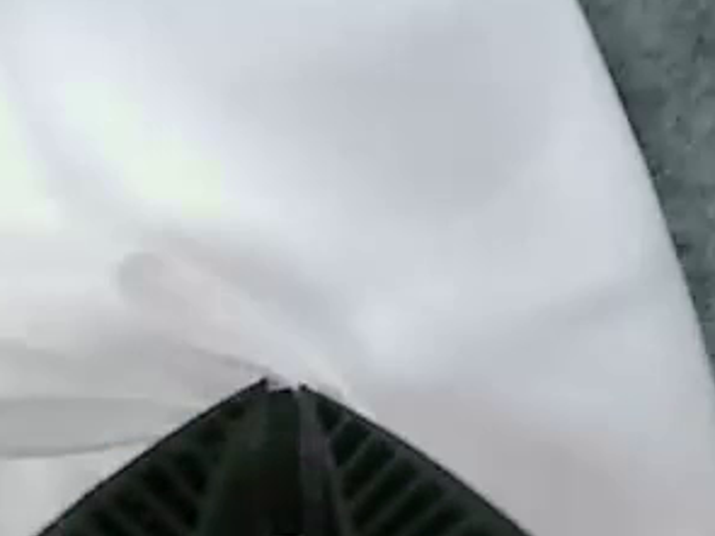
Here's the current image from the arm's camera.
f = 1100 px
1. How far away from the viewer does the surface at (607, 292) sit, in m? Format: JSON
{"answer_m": 0.142}
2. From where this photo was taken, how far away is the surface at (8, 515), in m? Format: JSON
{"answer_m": 0.147}
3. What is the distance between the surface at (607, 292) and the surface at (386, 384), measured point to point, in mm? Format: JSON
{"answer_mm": 31}
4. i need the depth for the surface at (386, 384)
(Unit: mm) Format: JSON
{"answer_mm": 142}
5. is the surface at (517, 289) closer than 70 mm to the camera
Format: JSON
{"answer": false}
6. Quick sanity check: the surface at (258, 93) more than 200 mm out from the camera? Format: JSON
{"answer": false}
